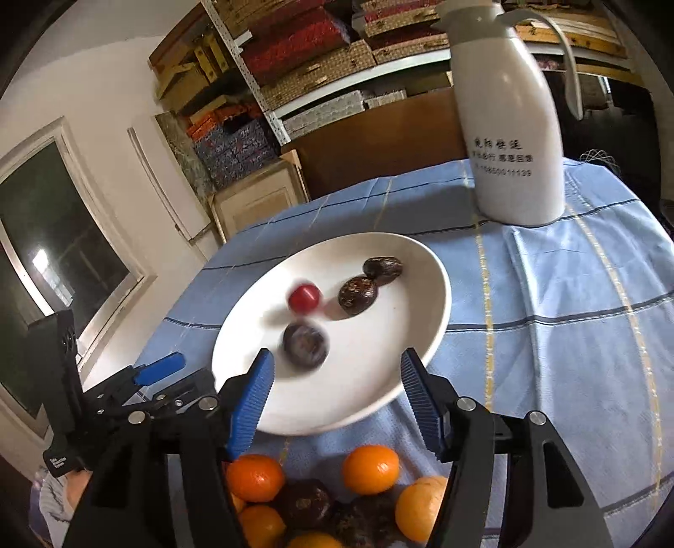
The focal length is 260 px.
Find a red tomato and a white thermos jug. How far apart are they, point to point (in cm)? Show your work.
Red tomato: pixel (304, 297), depth ≈ 27.8 cm
White thermos jug: pixel (510, 127), depth ≈ 19.4 cm
Gap across the image ≈ 28.8 cm
Depth gap = 27.8 - 19.4 = 8.4 cm
Distance = √(gap across the image² + depth gap²) = √(28.8² + 8.4²) = 30.0 cm
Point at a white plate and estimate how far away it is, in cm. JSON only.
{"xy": [372, 365], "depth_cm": 21.2}
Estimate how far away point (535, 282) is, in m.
0.198
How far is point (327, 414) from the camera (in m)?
0.188
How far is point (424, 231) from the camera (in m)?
0.340
